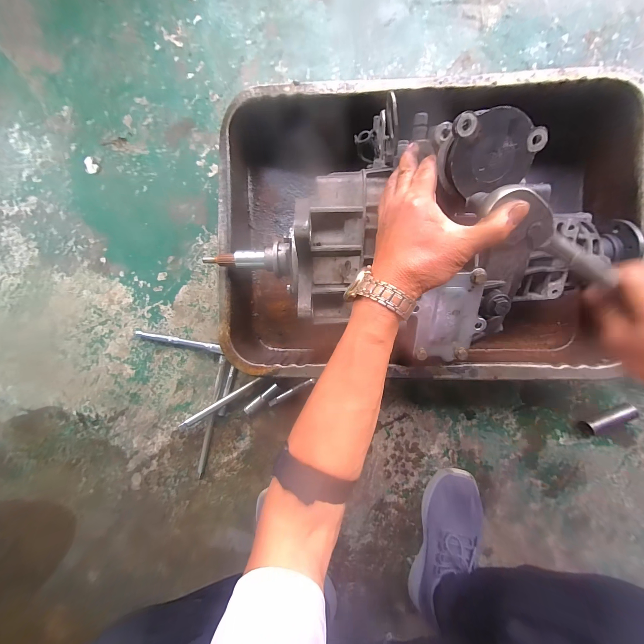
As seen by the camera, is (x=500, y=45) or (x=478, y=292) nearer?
(x=478, y=292)

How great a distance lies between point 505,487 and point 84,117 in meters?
1.074

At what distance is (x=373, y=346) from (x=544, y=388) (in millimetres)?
455

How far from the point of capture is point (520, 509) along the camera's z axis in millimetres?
513

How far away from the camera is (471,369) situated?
0.411 meters

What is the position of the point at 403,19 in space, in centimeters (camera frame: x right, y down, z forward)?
(14.5, -53.5, 49.2)

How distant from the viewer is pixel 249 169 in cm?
50.6

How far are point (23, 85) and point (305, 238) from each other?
2.347 feet

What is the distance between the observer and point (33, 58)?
20.95 inches

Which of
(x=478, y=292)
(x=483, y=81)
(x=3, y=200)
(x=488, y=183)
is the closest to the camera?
(x=488, y=183)

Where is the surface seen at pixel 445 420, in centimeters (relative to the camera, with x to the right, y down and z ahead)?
(23.2, 18.5, 51.6)

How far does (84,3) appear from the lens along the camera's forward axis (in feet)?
1.721

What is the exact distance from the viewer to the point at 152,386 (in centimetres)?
54.9

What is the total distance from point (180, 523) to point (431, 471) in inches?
19.78

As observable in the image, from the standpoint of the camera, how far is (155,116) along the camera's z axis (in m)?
0.524

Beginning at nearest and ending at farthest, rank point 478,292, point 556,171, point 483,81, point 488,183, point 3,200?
point 488,183, point 478,292, point 483,81, point 556,171, point 3,200

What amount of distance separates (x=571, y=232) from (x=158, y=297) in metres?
0.669

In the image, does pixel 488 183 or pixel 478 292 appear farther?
pixel 478 292

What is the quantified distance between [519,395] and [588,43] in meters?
0.629

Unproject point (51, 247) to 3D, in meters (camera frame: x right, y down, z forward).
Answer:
(-0.544, -0.148, 0.552)

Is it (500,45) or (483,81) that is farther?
(500,45)

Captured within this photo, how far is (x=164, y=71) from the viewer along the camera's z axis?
20.85 inches

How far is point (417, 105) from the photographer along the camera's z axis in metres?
0.412
